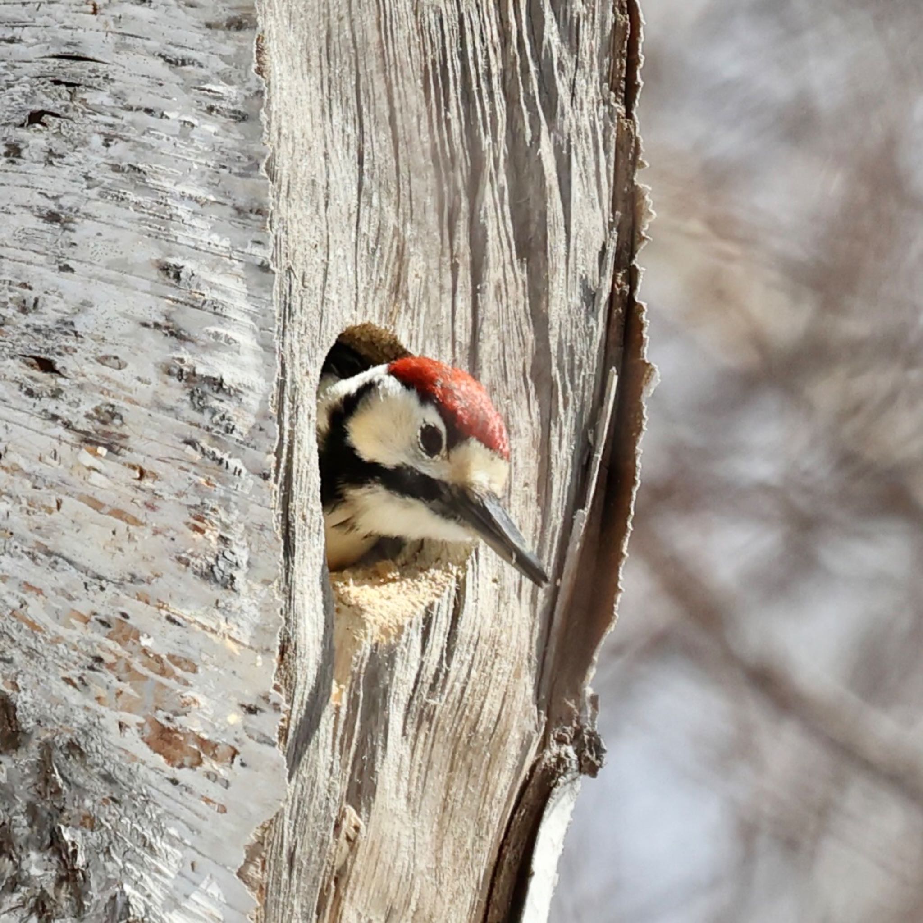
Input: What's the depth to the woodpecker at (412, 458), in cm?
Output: I'd estimate 38.5 cm.
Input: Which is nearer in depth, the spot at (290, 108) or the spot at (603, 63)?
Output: The spot at (290, 108), it seems.
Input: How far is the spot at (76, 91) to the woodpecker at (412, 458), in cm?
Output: I'd say 11.3 cm.
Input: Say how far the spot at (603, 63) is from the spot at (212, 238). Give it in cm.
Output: I get 12.0 cm.
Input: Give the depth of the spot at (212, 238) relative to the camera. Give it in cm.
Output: Somewhere near 29.5 cm.
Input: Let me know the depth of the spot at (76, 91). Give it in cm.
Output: 30.8 cm from the camera.
